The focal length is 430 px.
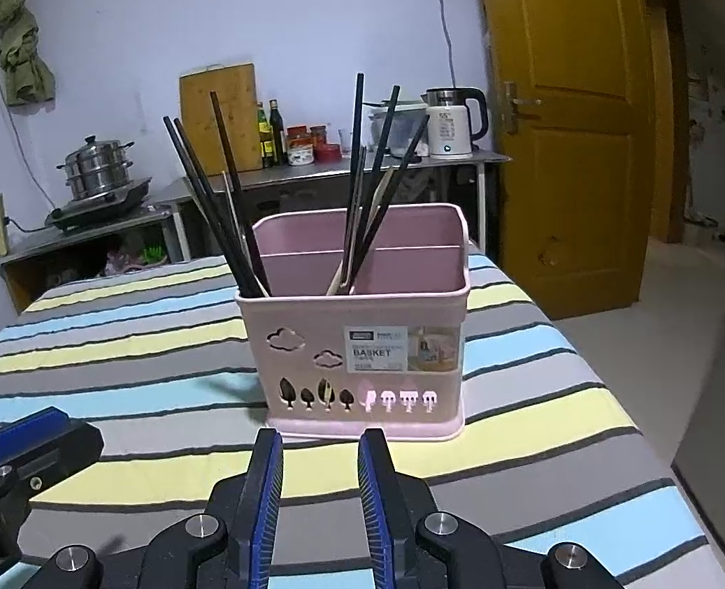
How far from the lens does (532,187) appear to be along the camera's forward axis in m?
1.502

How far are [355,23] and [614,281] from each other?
1581 millimetres

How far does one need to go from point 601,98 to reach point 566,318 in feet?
3.166

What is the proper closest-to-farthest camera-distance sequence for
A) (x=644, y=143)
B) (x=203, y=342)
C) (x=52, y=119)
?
(x=203, y=342)
(x=52, y=119)
(x=644, y=143)

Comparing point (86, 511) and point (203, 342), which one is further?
point (203, 342)

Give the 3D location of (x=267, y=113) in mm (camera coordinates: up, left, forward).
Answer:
(728, 360, 1581)

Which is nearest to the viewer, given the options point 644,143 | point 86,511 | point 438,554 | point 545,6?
point 438,554

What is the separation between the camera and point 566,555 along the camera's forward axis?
66 millimetres

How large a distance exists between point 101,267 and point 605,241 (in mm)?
2051

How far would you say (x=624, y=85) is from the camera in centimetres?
139.1

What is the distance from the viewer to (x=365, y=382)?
275mm

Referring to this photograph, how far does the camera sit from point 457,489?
9.45 inches

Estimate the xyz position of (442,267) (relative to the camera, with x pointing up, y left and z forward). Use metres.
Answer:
(0.018, -0.053, 0.284)

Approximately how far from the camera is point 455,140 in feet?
4.270

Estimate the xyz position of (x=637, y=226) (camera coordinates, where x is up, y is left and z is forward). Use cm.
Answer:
(33.7, -127.1, 167.5)

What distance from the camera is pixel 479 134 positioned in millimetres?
1313

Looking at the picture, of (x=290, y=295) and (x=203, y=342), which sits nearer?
(x=290, y=295)

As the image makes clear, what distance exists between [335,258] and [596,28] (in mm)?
1731

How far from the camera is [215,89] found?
1482 mm

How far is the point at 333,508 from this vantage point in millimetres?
235

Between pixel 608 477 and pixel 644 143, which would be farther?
pixel 644 143

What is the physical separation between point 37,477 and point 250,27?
1.781 meters

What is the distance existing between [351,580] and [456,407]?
0.136 meters
